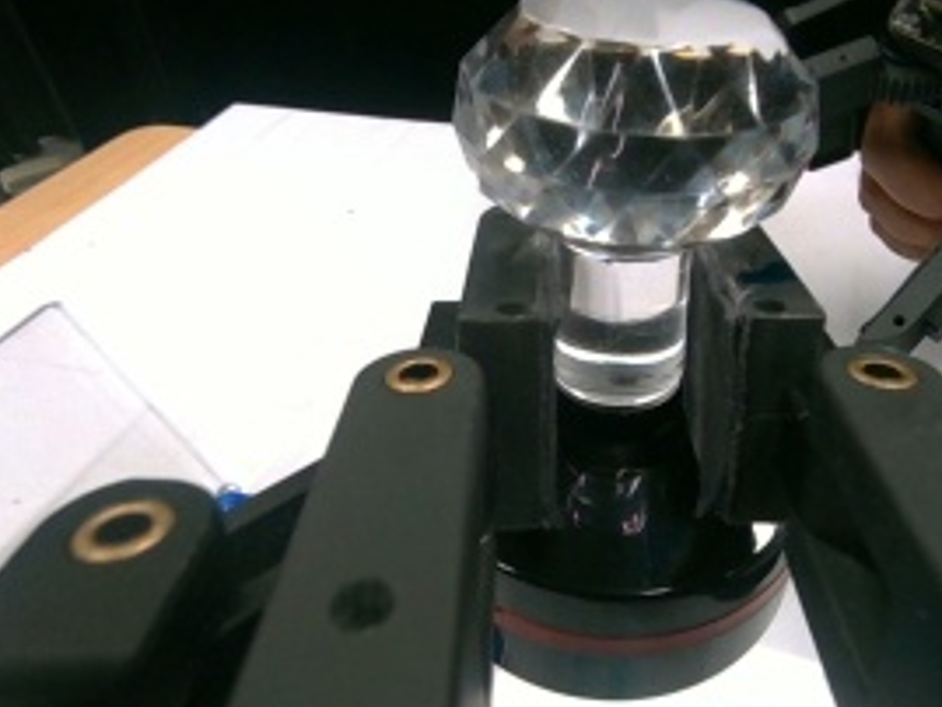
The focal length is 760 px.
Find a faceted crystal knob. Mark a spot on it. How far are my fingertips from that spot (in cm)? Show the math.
Where the fingertips would meet: at (605, 279), depth ≈ 10.8 cm
Faceted crystal knob: at (635, 110), depth ≈ 7.9 cm
Ahead = object depth − fingertip depth = 7.9 − 10.8 = -2.9 cm
Right of the fingertips ≈ 0.2 cm
Down from the fingertips ≈ -1.6 cm
Straight-line distance = √(ahead² + right² + down²) = √((-2.9)² + 0.2² + (-1.6)²) = 3.3 cm
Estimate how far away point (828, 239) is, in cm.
40.0
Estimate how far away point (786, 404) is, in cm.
8.5
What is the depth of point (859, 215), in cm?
41.8
